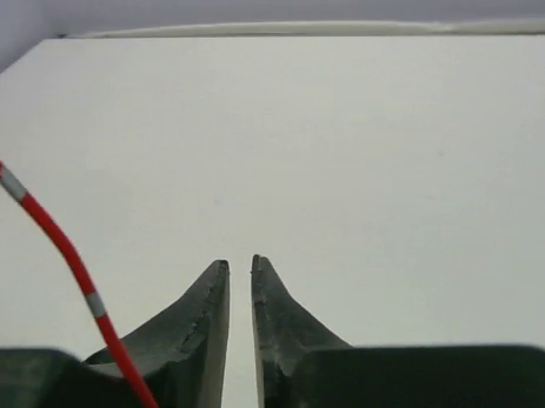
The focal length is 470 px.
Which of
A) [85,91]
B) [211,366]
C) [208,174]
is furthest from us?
[85,91]

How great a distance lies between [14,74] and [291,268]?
0.594 m

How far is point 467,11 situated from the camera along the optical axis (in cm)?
52.8

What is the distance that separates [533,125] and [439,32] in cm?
19.7

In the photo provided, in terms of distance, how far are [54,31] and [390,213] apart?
2.315ft

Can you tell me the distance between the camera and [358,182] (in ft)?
1.248

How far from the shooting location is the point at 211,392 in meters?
0.101

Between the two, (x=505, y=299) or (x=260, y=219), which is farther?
(x=260, y=219)

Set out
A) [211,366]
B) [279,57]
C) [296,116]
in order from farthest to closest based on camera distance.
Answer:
[279,57] > [296,116] > [211,366]

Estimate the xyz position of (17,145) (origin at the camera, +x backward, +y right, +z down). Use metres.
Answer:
(-0.538, -0.302, -0.070)

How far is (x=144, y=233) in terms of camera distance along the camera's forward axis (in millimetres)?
389

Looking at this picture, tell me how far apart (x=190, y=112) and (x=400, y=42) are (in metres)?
0.246

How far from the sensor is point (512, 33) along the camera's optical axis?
501 mm

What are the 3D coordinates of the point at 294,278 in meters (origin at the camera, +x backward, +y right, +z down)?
(-0.326, 0.015, 0.052)

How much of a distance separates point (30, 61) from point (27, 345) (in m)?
0.543

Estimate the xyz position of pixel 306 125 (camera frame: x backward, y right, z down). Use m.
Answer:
(-0.449, 0.032, -0.076)

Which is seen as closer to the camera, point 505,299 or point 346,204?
point 505,299

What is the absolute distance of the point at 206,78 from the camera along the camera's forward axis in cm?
55.5

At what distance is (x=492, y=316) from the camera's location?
0.278m

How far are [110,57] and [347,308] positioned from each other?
53.3cm

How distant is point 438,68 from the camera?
471mm

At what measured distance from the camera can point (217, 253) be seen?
1.170ft

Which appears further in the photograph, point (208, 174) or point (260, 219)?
point (208, 174)
